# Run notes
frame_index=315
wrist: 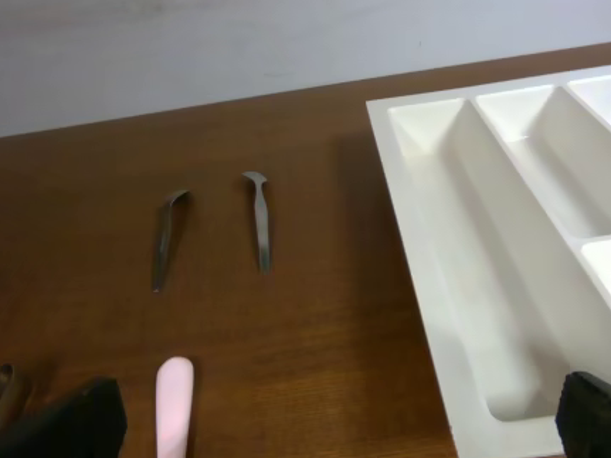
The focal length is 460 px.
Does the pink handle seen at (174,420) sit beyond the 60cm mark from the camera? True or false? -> False.
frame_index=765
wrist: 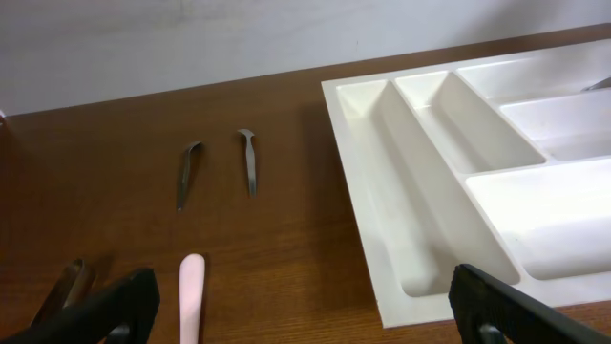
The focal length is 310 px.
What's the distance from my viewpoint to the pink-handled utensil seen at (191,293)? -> Depth: 25.5cm.
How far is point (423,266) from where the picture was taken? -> I'd estimate 25.8cm.
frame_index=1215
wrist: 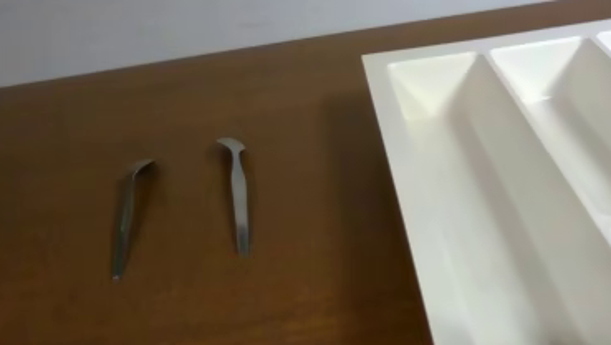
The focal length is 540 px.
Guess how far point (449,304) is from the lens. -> Maybe 21.8cm.
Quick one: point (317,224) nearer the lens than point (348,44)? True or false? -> True.
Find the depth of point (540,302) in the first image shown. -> Around 27.1cm.
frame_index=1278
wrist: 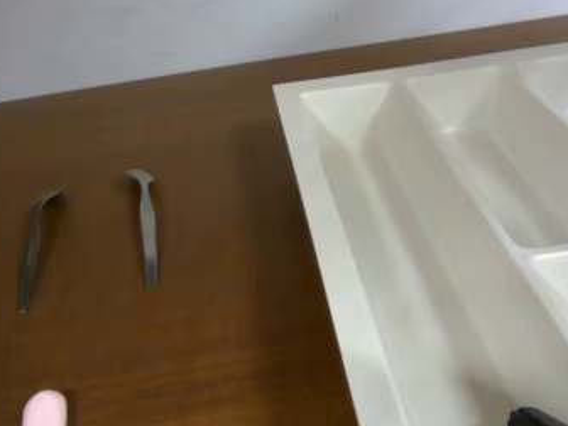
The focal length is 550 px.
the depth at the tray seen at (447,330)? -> 29.6cm, roughly.
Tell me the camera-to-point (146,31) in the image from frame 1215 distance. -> 59.4cm, roughly.
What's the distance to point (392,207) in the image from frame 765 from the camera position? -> 31.0cm or so.
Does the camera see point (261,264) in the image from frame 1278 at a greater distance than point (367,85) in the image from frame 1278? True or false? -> False.
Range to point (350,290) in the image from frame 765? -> The camera is 24.7cm from point (350,290) in the image from frame 765.
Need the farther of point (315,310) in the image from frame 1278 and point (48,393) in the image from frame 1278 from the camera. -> Point (315,310) in the image from frame 1278 is farther.
